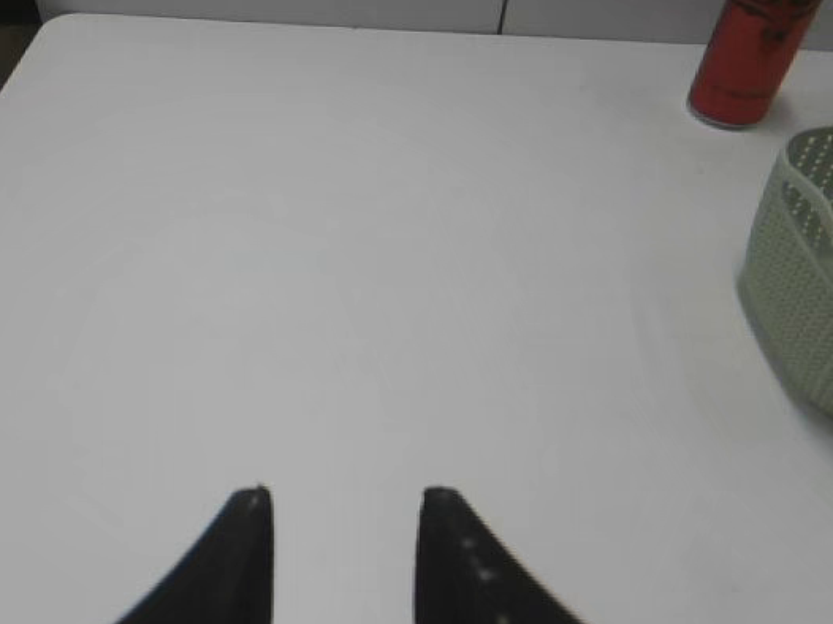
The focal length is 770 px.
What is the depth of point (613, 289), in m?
0.472
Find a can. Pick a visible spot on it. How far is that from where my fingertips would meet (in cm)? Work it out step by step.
Where the fingertips would meet: at (345, 552), depth ≈ 12.0 cm
Can: at (754, 56), depth ≈ 55.6 cm
Forward = object depth - fingertip depth = 55.6 - 12.0 = 43.6 cm
Right of the fingertips ≈ 29.8 cm
Down from the fingertips ≈ -23.5 cm
Total distance = √(forward² + right² + down²) = √(43.6² + 29.8² + (-23.5)²) = 57.8 cm
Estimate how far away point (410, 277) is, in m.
0.483
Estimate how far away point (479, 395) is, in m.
0.423
